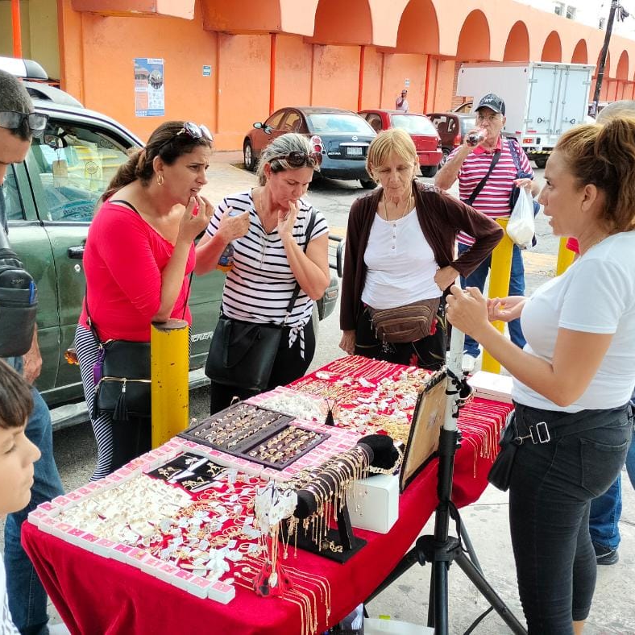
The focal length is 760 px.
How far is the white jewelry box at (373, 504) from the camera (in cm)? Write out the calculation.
Opposite edges: (380, 474), (380, 533)
Physical span: about 16.6 cm
Apparent span = 533 - 474 = 59 px
Depth = focal length * physical span / apparent span = 760 * 16.6 / 59 = 213.8 cm
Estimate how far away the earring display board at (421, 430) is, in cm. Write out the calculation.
Opposite edges: (435, 372), (404, 490)
Physical span: about 38.1 cm
Apparent span = sqrt((435 - 404)^2 + (490 - 372)^2) = 122 px
Depth = focal length * physical span / apparent span = 760 * 38.1 / 122 = 237.3 cm
